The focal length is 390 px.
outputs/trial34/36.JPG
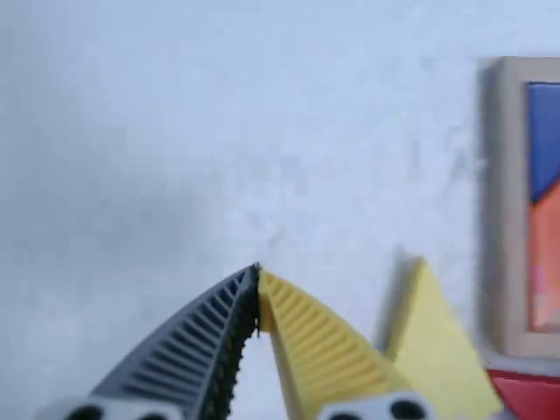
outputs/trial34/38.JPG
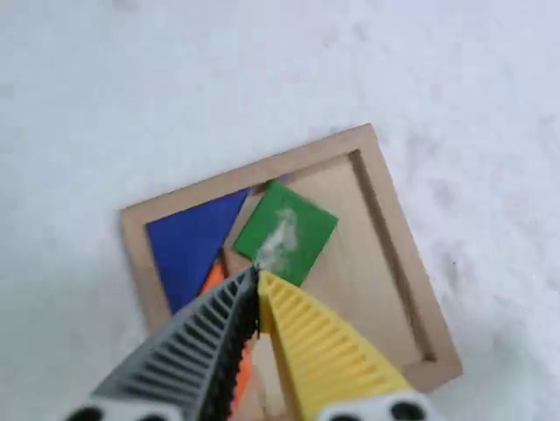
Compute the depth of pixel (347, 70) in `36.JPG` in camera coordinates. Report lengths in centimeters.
16.3
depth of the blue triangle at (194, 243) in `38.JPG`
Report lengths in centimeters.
18.0
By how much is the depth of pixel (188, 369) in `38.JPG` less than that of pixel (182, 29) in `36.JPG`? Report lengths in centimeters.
7.8
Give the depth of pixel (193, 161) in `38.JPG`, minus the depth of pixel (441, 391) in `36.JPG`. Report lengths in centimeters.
2.8
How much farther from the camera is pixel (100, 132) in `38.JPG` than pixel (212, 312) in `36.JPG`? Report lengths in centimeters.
8.3
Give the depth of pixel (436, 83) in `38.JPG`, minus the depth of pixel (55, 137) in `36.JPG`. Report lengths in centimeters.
3.5
